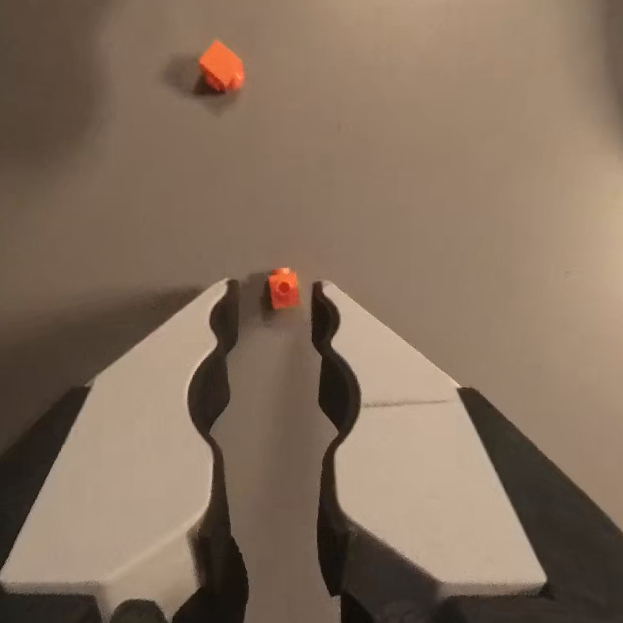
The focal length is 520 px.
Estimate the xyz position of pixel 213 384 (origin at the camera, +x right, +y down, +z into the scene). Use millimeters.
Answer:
(-20, 15, 103)

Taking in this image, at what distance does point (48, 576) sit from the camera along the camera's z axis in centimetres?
6.1

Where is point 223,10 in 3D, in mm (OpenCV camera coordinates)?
(-27, -87, 154)

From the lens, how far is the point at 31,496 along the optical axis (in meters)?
0.071

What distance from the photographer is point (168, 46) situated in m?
0.153

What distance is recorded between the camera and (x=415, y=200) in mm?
162

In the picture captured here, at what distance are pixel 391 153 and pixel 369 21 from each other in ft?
0.125

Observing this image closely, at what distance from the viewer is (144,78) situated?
0.504ft

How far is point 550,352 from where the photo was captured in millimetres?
169

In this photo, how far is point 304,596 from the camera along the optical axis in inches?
6.63

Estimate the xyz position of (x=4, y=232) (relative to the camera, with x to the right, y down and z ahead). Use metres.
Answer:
(-0.094, -0.024, 0.153)

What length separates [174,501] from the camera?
72mm

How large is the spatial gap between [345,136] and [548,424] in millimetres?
111

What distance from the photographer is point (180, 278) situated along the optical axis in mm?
158

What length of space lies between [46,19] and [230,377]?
0.118 meters
